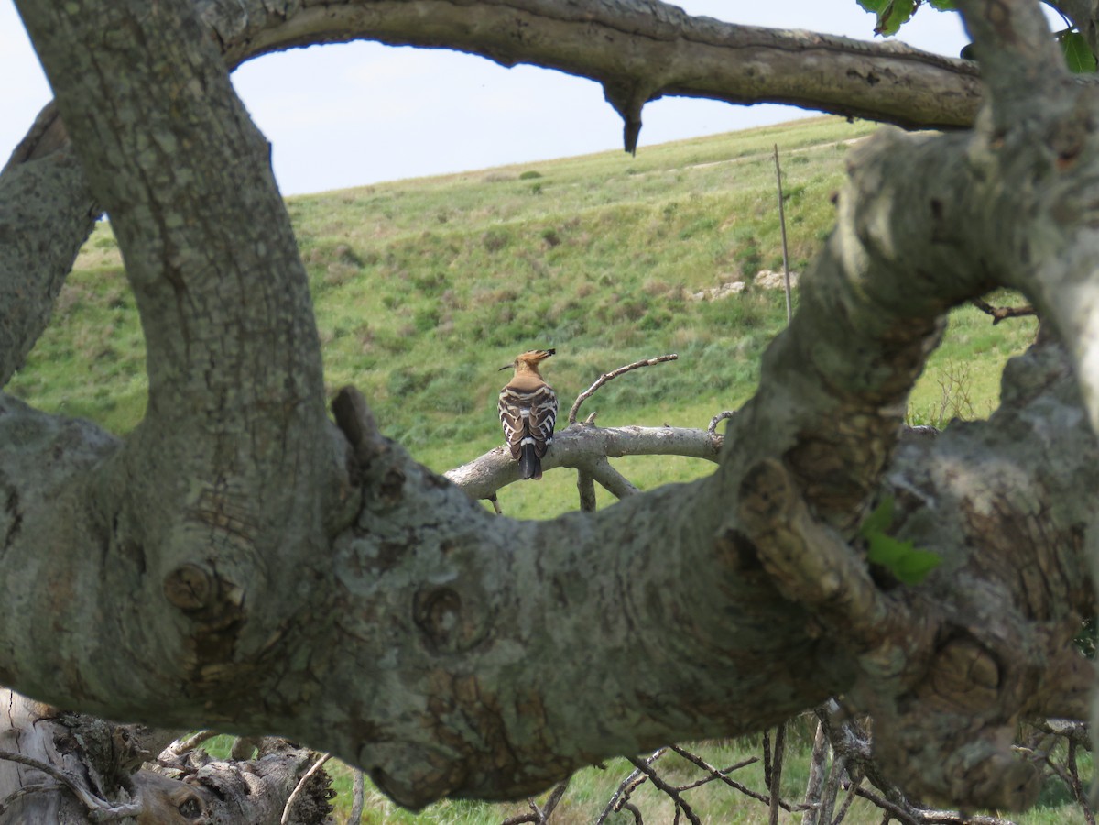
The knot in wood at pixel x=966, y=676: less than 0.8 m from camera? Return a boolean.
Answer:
False
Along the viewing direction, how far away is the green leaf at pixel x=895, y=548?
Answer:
Approx. 1.41 m.
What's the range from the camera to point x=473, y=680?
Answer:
Approx. 1.47 m.
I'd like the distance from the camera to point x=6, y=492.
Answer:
Approx. 1.57 m.
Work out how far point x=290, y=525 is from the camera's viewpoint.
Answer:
Approx. 1.49 m.
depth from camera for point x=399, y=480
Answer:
Approx. 1.52 m.
